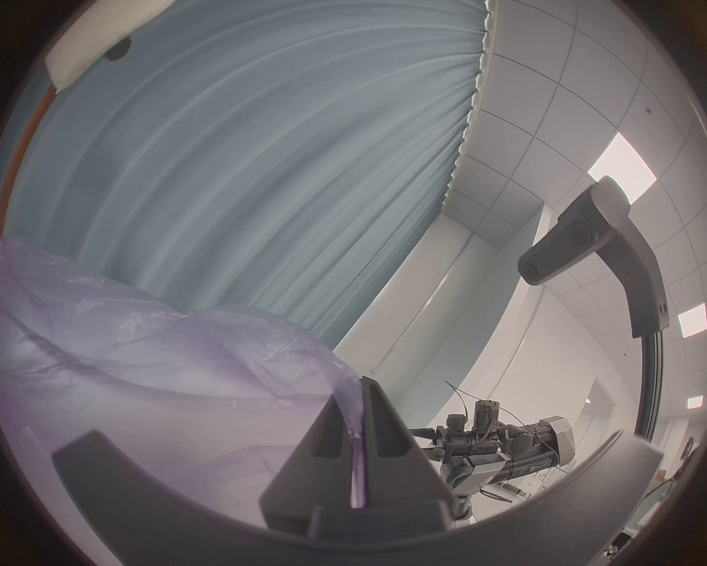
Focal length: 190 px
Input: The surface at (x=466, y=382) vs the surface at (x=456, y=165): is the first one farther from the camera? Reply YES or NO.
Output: NO
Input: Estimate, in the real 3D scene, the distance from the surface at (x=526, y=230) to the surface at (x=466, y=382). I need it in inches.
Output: 66.9 inches
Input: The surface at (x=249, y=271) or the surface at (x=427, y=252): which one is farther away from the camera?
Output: the surface at (x=427, y=252)
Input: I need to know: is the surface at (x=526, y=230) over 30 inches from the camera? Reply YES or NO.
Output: YES
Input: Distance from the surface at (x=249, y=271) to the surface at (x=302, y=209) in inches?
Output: 12.3 inches
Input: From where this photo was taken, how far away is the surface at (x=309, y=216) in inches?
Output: 28.7 inches
